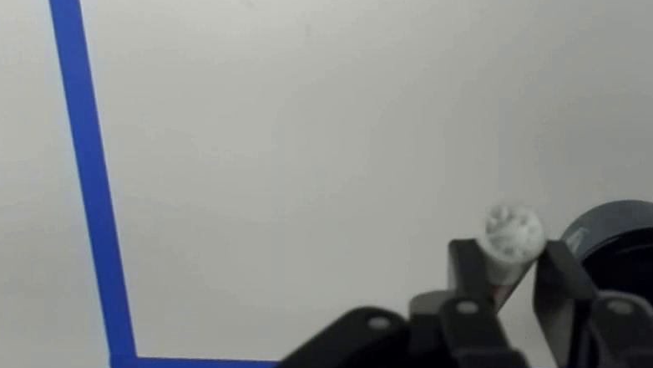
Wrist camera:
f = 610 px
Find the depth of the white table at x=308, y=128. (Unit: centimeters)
Roughly 41.6cm
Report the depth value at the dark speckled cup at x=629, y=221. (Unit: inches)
Roughly 11.7in
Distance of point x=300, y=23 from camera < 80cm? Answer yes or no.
Yes
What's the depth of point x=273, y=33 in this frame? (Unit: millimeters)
Roughly 411mm
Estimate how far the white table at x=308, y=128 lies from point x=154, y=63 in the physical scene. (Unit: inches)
Roughly 4.6in
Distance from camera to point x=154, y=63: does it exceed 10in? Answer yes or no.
Yes
